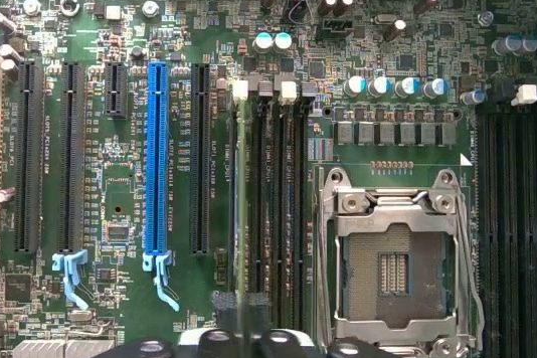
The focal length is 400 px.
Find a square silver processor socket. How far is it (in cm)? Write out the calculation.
Pixel: (396, 258)
Edge pixels: (316, 268), (471, 271)
Size in the image = sqrt((471 - 316)^2 + (271 - 268)^2) = 155 px
Physical size: about 7.8 cm
Distance = focal length * physical size / size in the image = 400 * 7.8 / 155 = 20.1 cm
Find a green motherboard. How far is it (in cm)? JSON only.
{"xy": [117, 183], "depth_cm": 19.4}
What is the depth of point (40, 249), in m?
0.191
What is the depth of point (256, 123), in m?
0.193
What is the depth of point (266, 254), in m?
0.191
